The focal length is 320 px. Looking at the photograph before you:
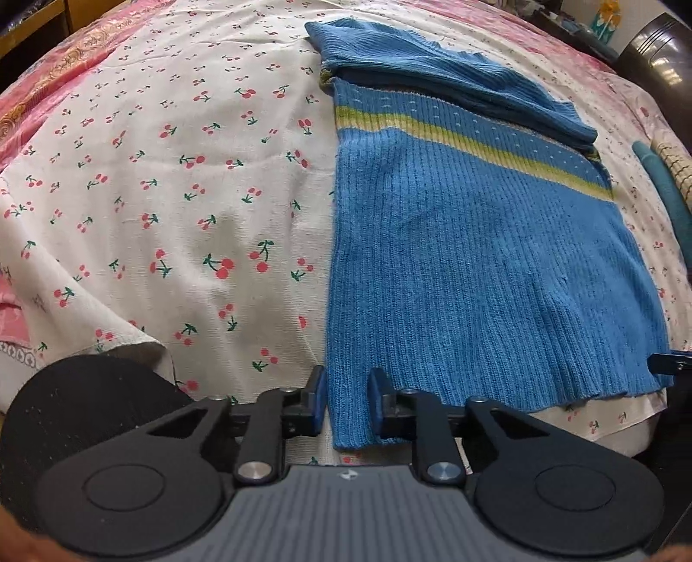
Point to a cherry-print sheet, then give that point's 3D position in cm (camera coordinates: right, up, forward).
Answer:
(172, 194), at (-11.1, 6.7, 17.4)

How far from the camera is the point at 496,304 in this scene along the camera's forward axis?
0.187 metres

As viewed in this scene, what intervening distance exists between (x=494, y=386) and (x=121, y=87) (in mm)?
414

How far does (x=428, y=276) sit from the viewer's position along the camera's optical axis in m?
0.180

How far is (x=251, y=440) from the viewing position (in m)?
0.071

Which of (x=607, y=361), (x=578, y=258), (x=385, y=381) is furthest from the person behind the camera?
(x=578, y=258)

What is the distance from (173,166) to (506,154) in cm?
27.2

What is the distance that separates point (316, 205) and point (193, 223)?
75 millimetres

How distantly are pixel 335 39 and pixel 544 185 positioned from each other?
23.8cm

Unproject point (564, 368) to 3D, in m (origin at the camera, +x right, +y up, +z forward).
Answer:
(0.135, -0.042, 0.166)

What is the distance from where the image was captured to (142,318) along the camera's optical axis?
0.460 ft

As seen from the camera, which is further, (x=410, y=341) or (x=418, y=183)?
(x=418, y=183)

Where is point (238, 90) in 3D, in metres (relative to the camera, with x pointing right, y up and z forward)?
(-0.090, 0.172, 0.212)

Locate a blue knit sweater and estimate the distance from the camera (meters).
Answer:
[475,259], 0.195 meters

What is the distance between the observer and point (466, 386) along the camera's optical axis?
0.532ft

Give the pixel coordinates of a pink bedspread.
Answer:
(52, 87)

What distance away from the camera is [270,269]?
0.161 m

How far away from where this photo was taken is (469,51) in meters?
0.372

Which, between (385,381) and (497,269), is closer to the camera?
(385,381)

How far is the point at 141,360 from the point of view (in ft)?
0.444
